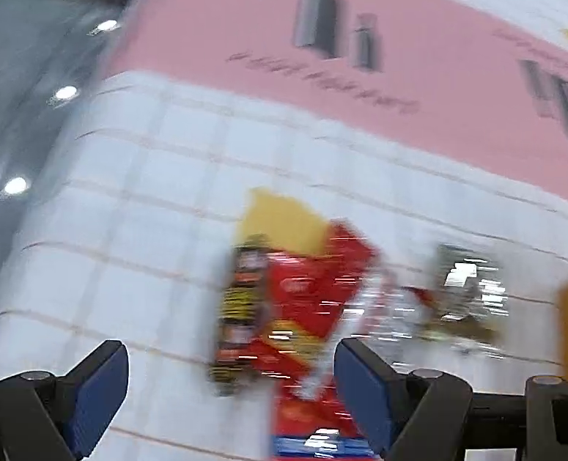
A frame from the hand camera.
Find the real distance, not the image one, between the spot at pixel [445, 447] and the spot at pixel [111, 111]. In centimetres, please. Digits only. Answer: 34.9
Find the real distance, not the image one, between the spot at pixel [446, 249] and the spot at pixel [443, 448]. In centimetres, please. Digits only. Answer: 28.9
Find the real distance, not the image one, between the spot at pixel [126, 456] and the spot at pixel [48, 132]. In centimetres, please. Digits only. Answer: 70.4
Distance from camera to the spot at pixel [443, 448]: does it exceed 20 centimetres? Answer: no
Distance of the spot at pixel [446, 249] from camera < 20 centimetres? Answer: no
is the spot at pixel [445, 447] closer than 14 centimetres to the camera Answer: yes
